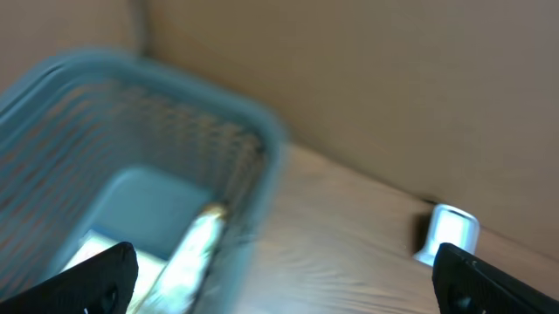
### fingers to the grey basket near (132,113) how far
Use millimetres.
407

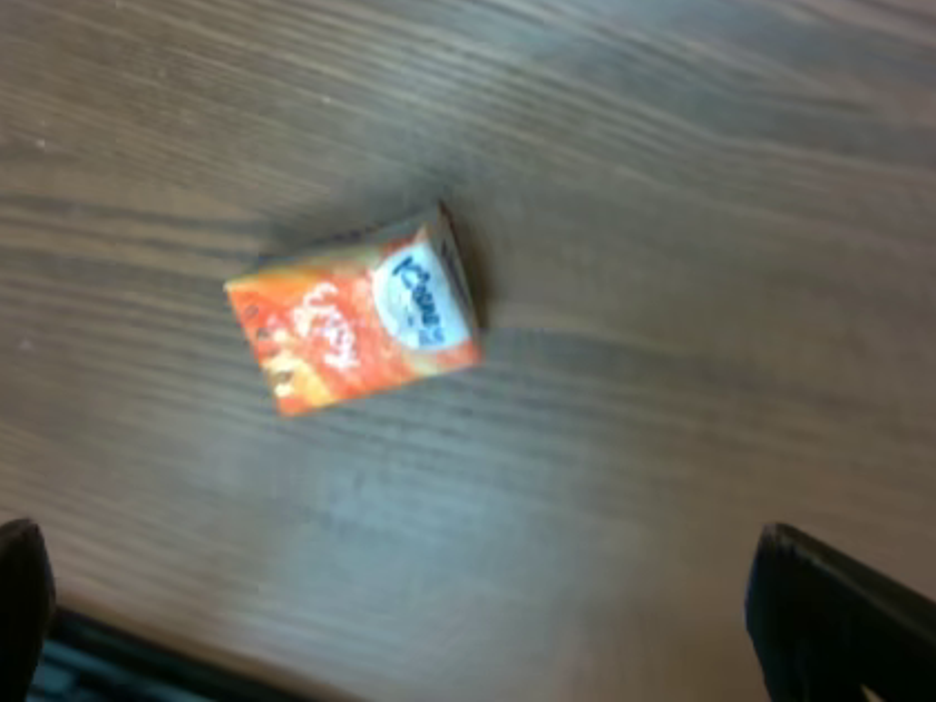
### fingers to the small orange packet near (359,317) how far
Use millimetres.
139

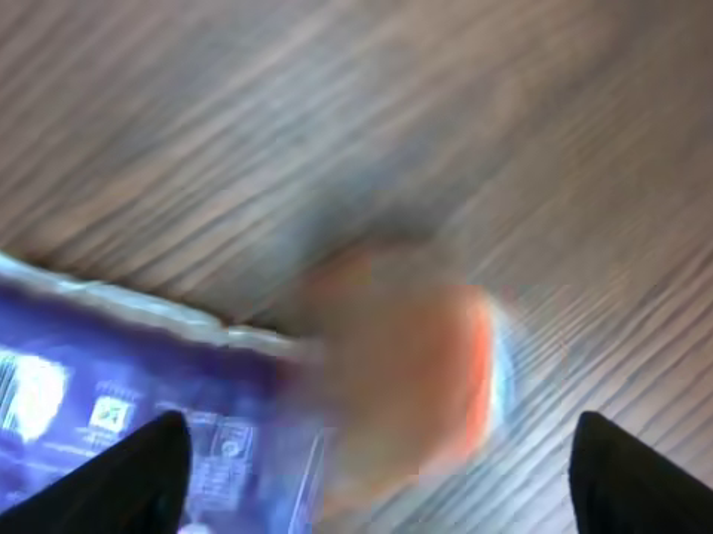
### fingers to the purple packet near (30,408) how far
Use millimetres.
93

